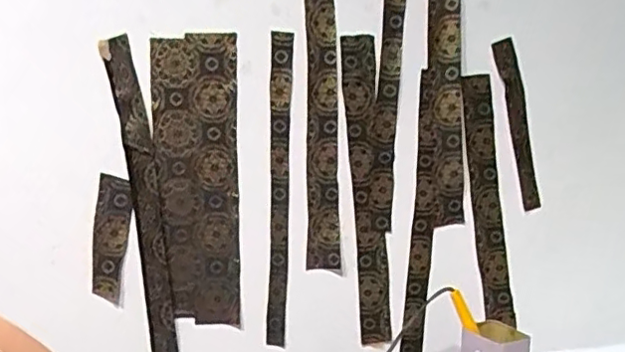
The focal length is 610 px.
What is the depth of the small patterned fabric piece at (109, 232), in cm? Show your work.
Opposite edges: (118, 176), (103, 298)
Physical size ≈ 17.2 cm
Apparent size = √((118 − 103)² + (298 − 176)²) = 123 px
Distance = focal length × physical size ÷ apparent size = 610 × 17.2 ÷ 123 = 85.3 cm
